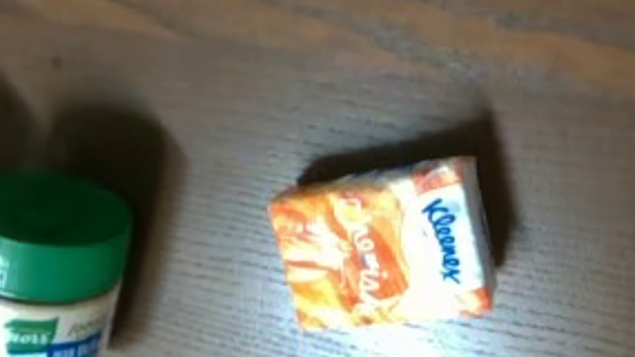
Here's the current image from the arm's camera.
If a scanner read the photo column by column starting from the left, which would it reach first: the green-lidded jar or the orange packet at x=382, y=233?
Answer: the green-lidded jar
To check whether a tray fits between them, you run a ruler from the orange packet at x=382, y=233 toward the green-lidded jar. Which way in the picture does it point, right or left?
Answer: left
